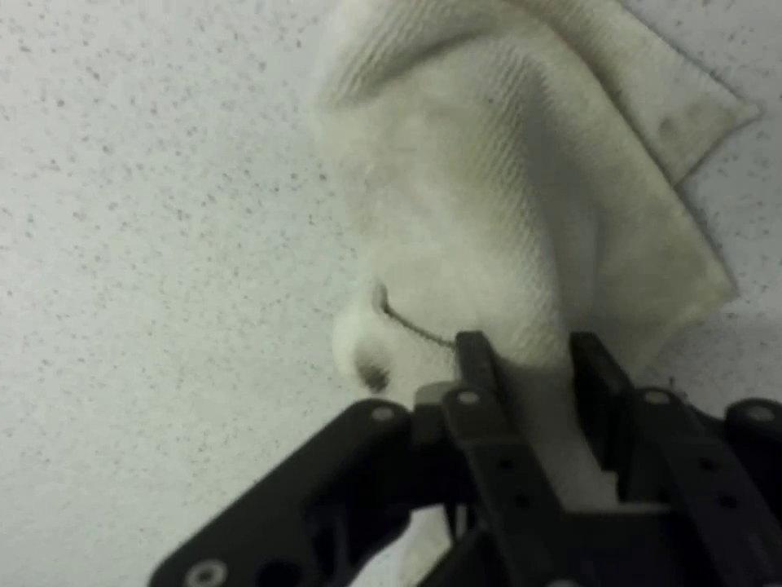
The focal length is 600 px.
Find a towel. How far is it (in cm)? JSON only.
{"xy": [517, 119], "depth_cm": 16.0}
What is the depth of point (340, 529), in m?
0.103
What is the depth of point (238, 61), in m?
0.184
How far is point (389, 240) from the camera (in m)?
0.188
